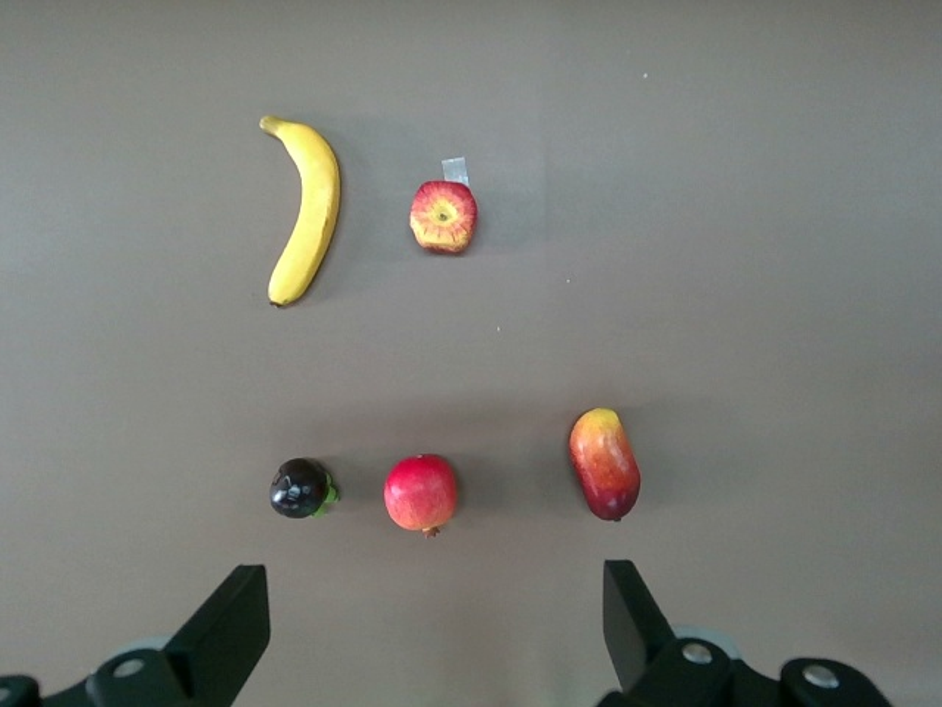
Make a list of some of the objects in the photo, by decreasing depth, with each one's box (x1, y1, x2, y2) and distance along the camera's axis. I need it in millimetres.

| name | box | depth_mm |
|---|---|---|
| red apple | [570, 408, 640, 521] | 581 |
| red apple | [384, 455, 458, 538] | 578 |
| yellow banana | [259, 115, 340, 306] | 576 |
| red apple | [409, 181, 477, 255] | 538 |

